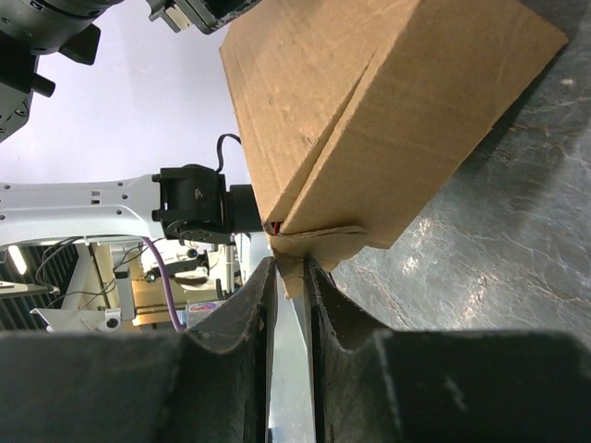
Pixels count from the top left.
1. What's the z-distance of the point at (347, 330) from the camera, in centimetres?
7.7 cm
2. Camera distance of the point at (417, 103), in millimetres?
104 mm
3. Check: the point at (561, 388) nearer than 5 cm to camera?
yes
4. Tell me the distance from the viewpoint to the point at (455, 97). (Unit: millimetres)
105 mm
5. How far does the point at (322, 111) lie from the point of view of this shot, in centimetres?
11.3 cm
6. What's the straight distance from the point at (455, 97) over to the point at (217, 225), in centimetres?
34.8 cm
